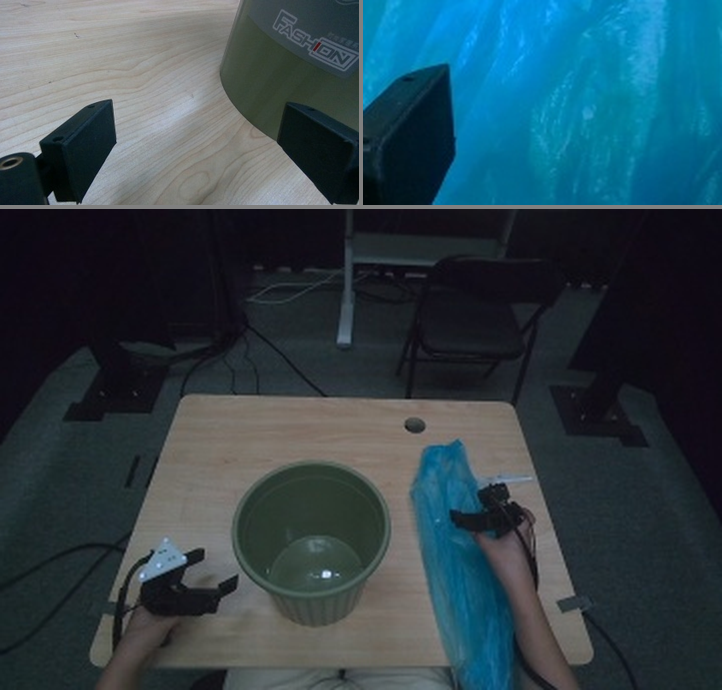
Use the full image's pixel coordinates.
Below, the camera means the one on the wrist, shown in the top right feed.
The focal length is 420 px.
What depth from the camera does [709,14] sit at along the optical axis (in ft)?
0.43

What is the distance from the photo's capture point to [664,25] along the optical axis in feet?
0.43

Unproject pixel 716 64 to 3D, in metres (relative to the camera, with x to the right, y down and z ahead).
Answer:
(0.054, -0.012, 0.127)

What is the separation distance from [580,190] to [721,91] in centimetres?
5.2

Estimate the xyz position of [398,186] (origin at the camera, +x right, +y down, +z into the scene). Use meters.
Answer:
(-0.024, 0.014, 0.072)

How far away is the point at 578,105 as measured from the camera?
12.9 cm

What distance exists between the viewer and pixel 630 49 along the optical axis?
13.1cm

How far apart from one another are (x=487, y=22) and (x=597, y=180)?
0.06 meters

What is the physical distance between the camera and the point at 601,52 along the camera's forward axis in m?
0.13

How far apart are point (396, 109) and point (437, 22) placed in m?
0.07

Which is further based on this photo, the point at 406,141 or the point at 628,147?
the point at 628,147

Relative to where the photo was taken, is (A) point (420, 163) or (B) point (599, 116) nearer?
(A) point (420, 163)

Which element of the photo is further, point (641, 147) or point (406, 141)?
point (641, 147)

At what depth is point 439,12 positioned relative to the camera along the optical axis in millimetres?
145

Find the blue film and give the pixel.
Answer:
(593,64)

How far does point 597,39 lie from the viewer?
5.26 inches

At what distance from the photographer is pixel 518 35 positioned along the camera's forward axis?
0.452 feet
